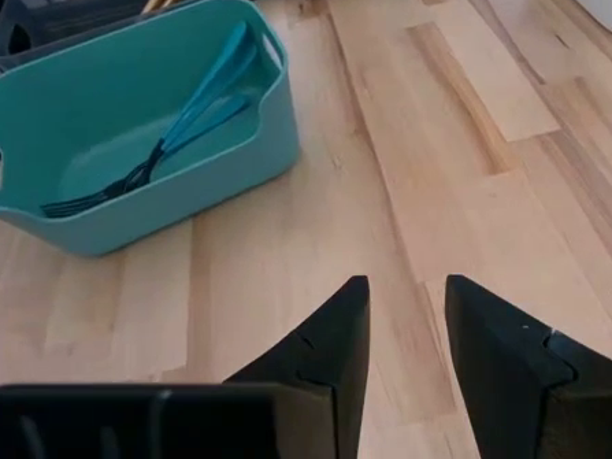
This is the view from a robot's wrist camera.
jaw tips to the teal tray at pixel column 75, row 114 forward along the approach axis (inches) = 10.0
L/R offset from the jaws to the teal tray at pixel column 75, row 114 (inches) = left 9.5
